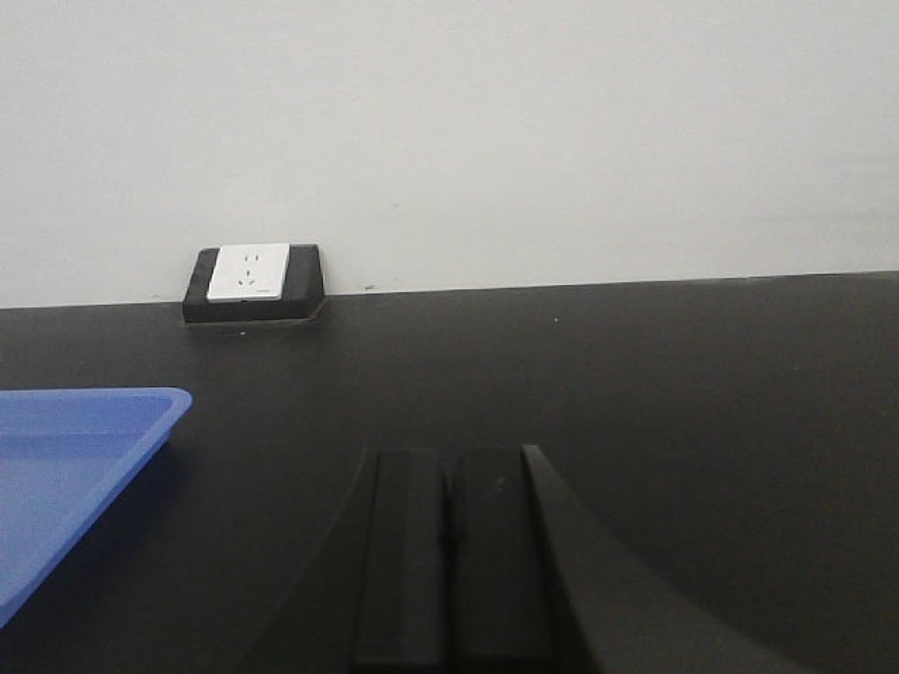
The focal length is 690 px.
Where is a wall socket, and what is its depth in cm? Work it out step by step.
Position in the image: (250, 274)
Opposite edges: (212, 272), (285, 272)
Size in the image = 285 - 212 = 73 px
Real size ~ 8.8 cm
Depth = focal length * real size / size in the image = 690 * 8.8 / 73 = 83.2 cm
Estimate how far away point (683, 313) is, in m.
0.735
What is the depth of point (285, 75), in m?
0.811
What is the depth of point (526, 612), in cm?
8.1
